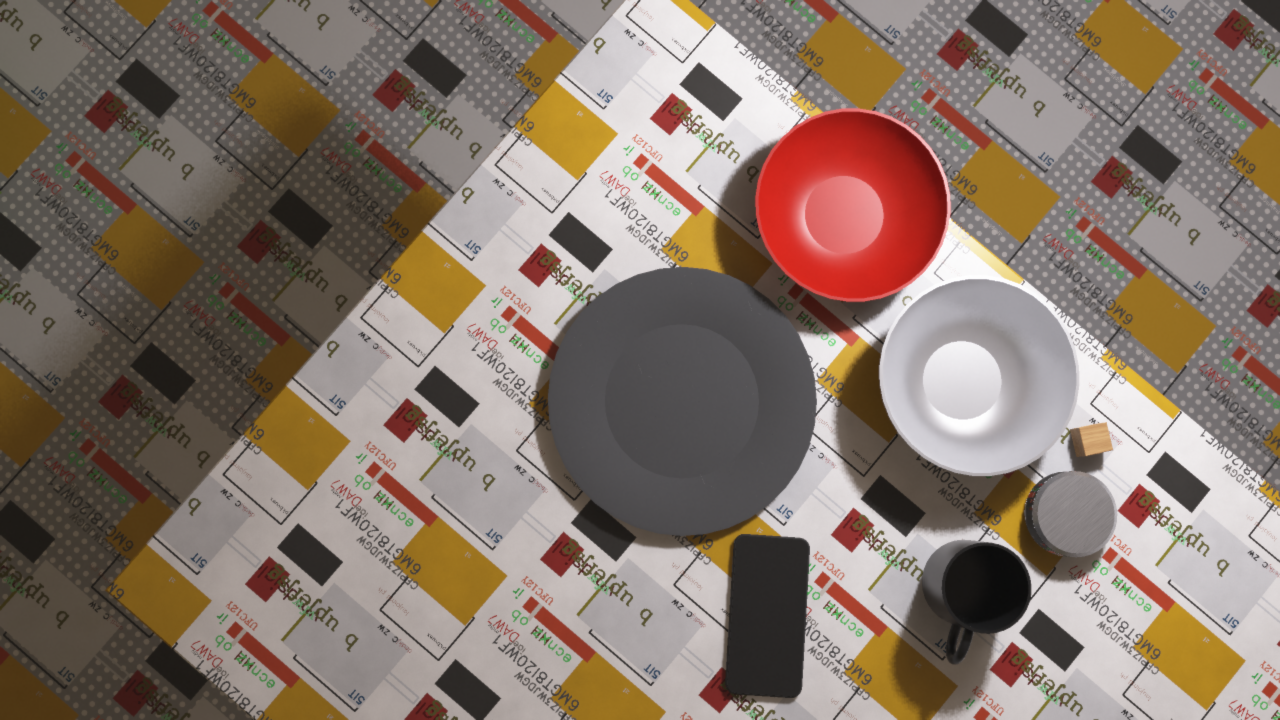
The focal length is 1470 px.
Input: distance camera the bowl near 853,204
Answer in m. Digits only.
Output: 1.50
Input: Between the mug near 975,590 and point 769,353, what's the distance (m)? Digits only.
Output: 0.31
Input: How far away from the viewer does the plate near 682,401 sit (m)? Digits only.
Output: 1.48
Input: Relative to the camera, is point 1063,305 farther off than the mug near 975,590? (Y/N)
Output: Y
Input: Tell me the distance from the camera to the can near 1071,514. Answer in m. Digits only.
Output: 1.45
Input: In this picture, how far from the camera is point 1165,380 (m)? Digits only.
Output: 2.21
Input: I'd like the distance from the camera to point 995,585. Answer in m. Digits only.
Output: 1.47
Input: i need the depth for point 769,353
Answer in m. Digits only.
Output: 1.48
